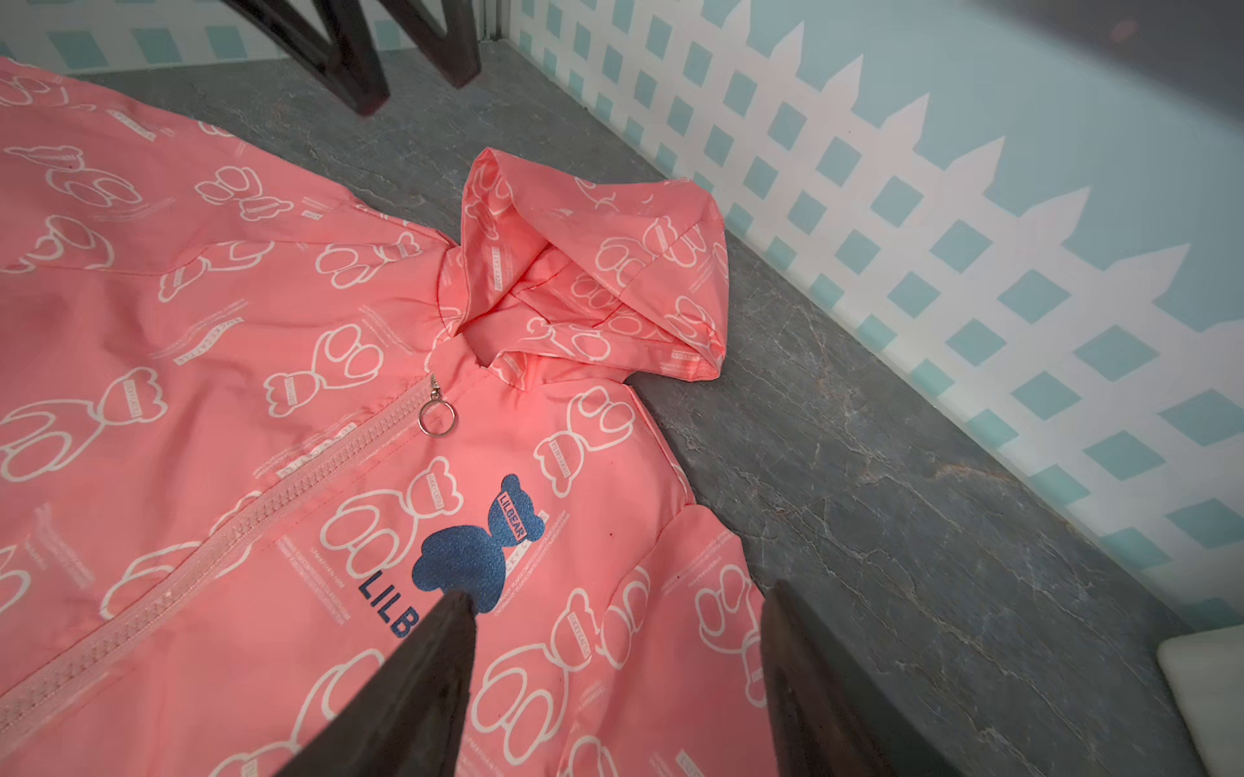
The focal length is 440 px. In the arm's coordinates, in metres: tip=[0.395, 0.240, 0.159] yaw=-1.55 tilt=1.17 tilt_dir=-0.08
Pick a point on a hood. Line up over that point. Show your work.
Hood: pixel (585, 273)
Spot straight below the gripper: (548, 699)
Gap right in the picture ≈ -0.001 m
Gap up in the picture ≈ 0.255 m
Picture right, in the arm's axes = (cos(yaw), sin(yaw)) = (cos(-1.55), sin(-1.55)) = (0.021, -1.000)
Picture up, in the arm's axes = (-sin(yaw), cos(yaw)) = (1.000, 0.021)
Move = gap right · picture right + gap up · picture up = -0.001 · (0.021, -1.000) + 0.255 · (1.000, 0.021) = (0.255, 0.006) m
New position = tip + move = (0.395, 0.240) + (0.255, 0.006) = (0.650, 0.246) m
Length of the move = √(0.255² + 0.006²) = 0.255 m
Already lined up (within 0.02 m)? 0.255 ≥ 0.02, so no
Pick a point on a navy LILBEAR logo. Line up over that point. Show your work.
Navy LILBEAR logo: pixel (460, 562)
Spot straight below the gripper: (548, 699)
Gap right in the picture ≈ -0.051 m
Gap up in the picture ≈ 0.054 m
Picture right, in the arm's axes = (cos(yaw), sin(yaw)) = (cos(-1.55), sin(-1.55)) = (0.021, -1.000)
Picture up, in the arm's axes = (-sin(yaw), cos(yaw)) = (1.000, 0.021)
Move = gap right · picture right + gap up · picture up = -0.051 · (0.021, -1.000) + 0.054 · (1.000, 0.021) = (0.053, 0.052) m
New position = tip + move = (0.395, 0.240) + (0.053, 0.052) = (0.448, 0.292) m
Length of the move = √(0.053² + 0.052²) = 0.074 m
Already lined up (within 0.02 m)? 0.074 ≥ 0.02, so no
